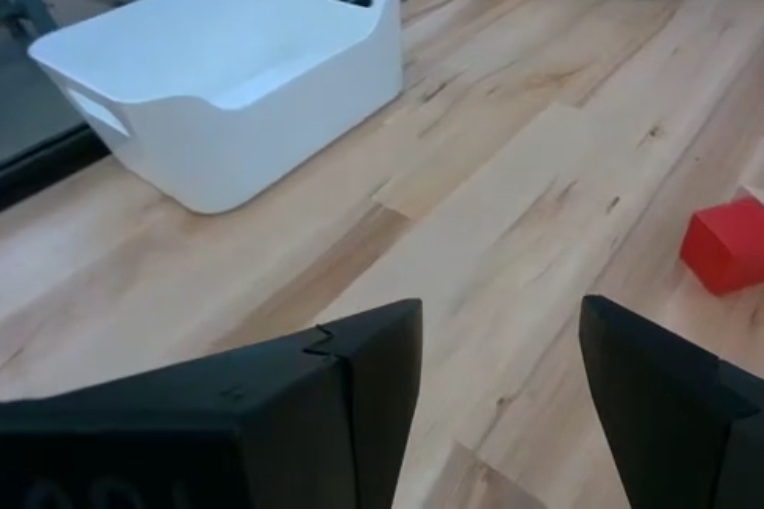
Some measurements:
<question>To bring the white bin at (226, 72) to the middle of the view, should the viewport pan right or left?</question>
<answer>Left</answer>
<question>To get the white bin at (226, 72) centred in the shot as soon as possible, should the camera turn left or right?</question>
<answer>Left</answer>
